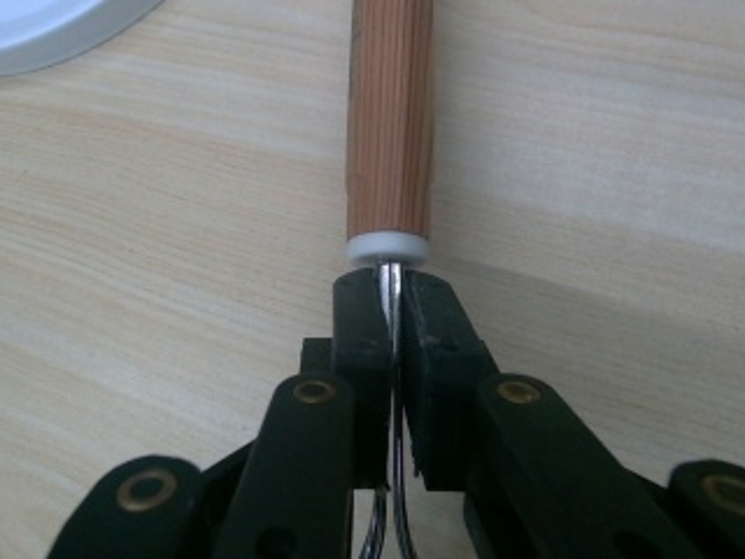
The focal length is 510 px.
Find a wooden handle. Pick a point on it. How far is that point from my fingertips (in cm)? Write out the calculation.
Where the fingertips would meet: pixel (383, 318), depth ≈ 11.2 cm
Wooden handle: pixel (389, 110), depth ≈ 9.3 cm
Forward = object depth - fingertip depth = 9.3 - 11.2 = -1.9 cm
Right of the fingertips ≈ 0.0 cm
Down from the fingertips ≈ -3.9 cm
Total distance = √(forward² + right² + down²) = √((-1.9)² + 0.0² + (-3.9)²) = 4.3 cm
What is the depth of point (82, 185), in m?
0.16
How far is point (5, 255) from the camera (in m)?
0.17
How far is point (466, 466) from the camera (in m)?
0.08
